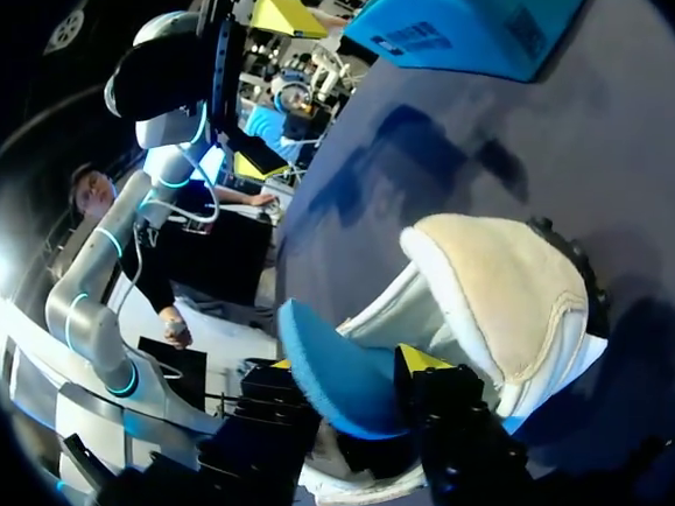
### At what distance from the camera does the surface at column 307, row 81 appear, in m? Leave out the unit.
2.59

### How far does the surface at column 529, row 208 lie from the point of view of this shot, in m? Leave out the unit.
0.13

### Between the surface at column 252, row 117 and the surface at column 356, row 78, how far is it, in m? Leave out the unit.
1.68

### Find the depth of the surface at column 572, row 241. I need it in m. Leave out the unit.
0.10

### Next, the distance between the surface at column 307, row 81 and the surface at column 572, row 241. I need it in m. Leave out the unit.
3.38

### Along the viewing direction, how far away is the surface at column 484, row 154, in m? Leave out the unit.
0.18

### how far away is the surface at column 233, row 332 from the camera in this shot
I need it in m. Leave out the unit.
2.93

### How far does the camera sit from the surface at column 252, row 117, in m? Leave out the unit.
2.58

